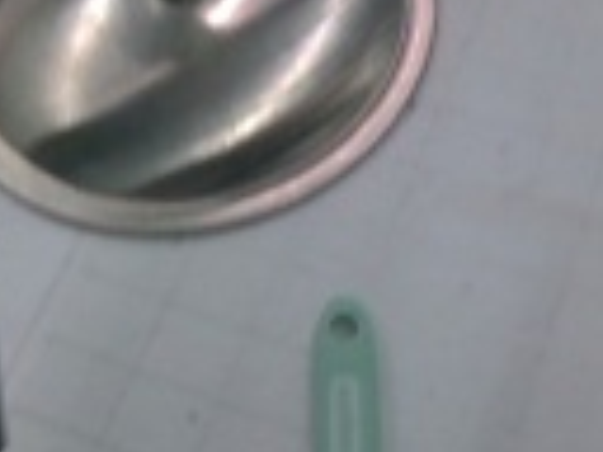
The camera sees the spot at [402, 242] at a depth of 26.6cm.
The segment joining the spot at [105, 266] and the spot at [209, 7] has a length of 8.2cm.
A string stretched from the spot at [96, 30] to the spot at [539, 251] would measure 14.2cm.
